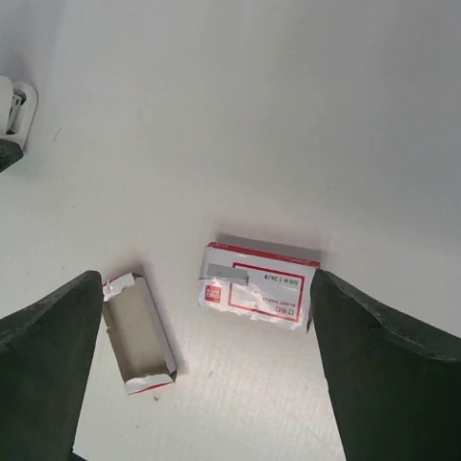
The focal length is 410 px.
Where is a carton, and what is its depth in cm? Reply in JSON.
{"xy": [257, 281], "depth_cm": 23.7}
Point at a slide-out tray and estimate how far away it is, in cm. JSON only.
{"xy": [138, 334], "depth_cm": 28.5}
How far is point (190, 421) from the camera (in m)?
0.27
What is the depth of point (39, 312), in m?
0.10
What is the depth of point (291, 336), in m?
0.24
